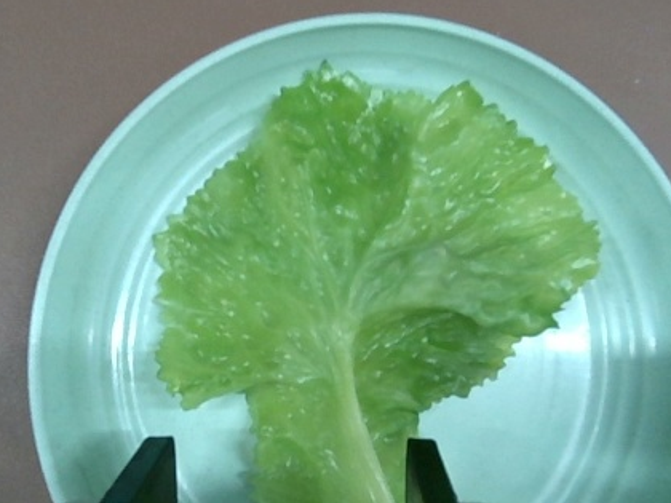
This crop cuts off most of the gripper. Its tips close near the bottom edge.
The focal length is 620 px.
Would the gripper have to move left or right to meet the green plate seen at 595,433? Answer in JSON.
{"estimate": "right"}
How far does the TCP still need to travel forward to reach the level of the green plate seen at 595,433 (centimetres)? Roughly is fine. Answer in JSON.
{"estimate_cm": 3}
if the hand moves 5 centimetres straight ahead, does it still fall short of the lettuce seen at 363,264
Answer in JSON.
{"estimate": false}
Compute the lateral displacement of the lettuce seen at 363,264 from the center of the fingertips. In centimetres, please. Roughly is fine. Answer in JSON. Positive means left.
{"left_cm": -2}
